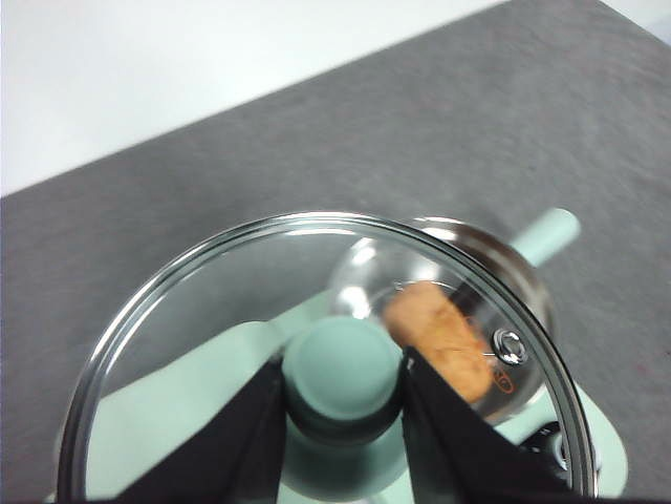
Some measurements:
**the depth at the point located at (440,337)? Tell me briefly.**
The camera is 17.8 cm from the point located at (440,337).

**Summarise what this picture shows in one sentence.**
A gripper's dark fingers are at the green knob of a clear lid, with a metal pan holding an orange-brown item and a pale green object beyond it on a dark grey surface.

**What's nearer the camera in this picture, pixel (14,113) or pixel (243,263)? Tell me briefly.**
Pixel (243,263) sits closer.

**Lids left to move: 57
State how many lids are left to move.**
There are 57 lids left to move.

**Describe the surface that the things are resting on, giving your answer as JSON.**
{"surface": "flat, dark grey"}

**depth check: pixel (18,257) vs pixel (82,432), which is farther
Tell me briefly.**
That's pixel (18,257).

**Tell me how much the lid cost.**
The photo can't show what the lid cost.

